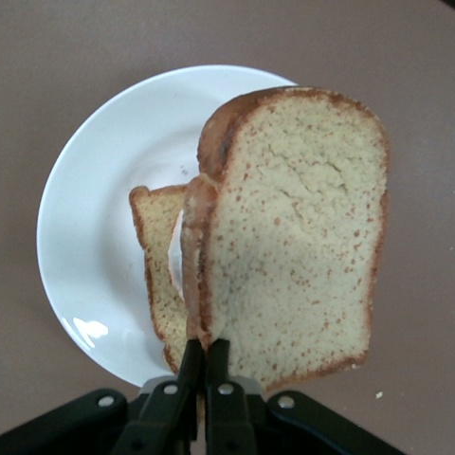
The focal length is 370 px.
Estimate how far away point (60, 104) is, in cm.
23.1
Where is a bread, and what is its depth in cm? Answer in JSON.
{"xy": [284, 206], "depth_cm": 14.6}
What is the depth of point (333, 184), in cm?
15.5
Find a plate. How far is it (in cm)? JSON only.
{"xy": [137, 141], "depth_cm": 22.5}
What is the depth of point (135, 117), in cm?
21.5
